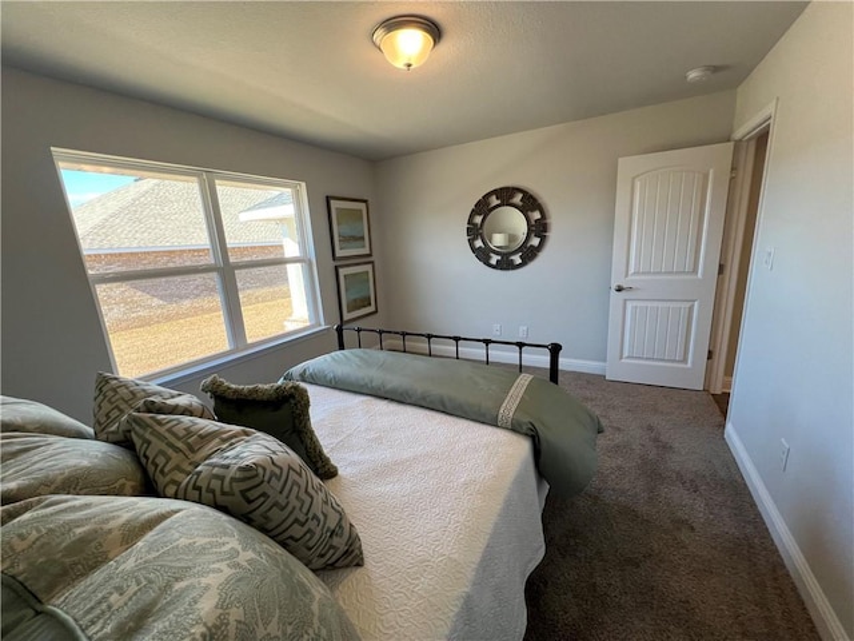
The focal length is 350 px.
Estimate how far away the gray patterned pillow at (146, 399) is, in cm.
102.3
